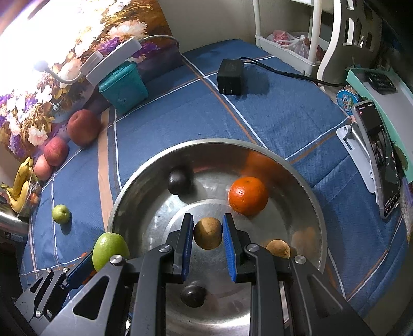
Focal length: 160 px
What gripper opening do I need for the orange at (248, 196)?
1.5 in
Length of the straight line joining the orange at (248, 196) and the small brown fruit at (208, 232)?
They're about 1.9 in apart.
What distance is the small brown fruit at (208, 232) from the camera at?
Somewhere near 4.3 in.
